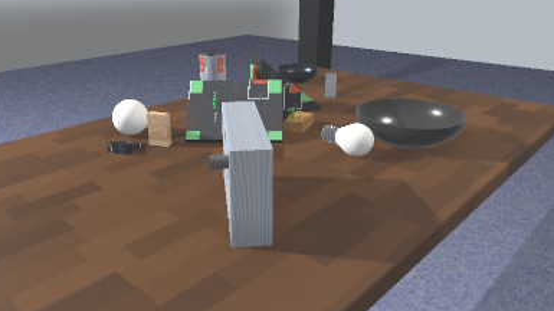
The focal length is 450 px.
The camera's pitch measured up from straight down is 67°.
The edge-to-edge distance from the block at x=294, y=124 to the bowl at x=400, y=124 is 94 mm.
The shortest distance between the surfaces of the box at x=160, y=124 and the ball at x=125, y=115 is 33 mm.
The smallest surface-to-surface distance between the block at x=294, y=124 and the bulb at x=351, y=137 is 73 mm.
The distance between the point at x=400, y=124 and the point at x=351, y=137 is 192 mm.
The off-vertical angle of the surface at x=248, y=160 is 0°.
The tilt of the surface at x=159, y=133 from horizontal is 90°.
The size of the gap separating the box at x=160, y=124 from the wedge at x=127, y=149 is 10 mm.
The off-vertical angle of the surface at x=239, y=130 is 90°.
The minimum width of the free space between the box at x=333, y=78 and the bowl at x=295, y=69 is 110 mm.
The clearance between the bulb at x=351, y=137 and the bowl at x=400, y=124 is 11 mm.
